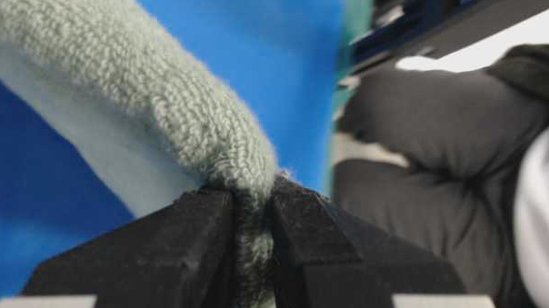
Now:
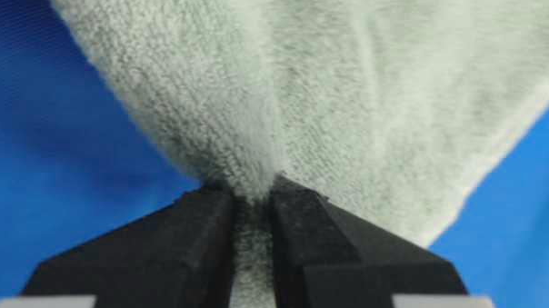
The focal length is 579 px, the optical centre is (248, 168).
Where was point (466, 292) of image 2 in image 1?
on the gripper
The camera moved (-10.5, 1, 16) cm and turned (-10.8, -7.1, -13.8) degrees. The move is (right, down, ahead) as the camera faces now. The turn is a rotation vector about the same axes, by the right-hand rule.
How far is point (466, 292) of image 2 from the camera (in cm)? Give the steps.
Match in image 1: it moves with the camera, so can't triangulate
Depth: about 9.8 cm
